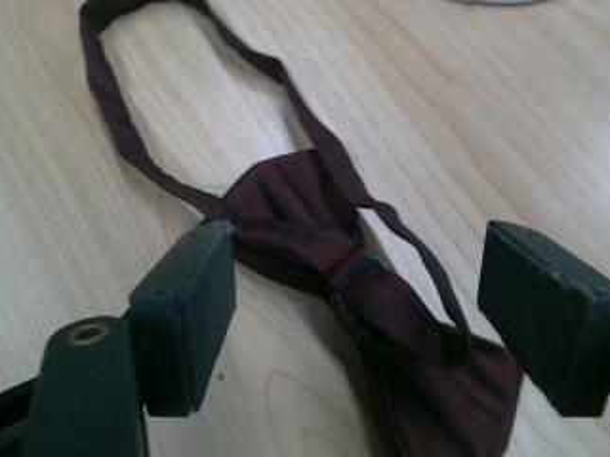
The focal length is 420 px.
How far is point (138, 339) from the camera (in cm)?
6.7
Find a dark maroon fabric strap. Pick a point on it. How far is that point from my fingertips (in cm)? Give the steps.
Where the fingertips would meet: pixel (358, 252), depth ≈ 11.2 cm
Dark maroon fabric strap: pixel (445, 376), depth ≈ 11.9 cm
Forward = object depth - fingertip depth = 11.9 - 11.2 = 0.7 cm
Right of the fingertips ≈ 2.6 cm
Down from the fingertips ≈ 3.6 cm
Straight-line distance = √(forward² + right² + down²) = √(0.7² + 2.6² + 3.6²) = 4.5 cm
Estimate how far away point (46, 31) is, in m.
0.173
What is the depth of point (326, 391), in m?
0.135
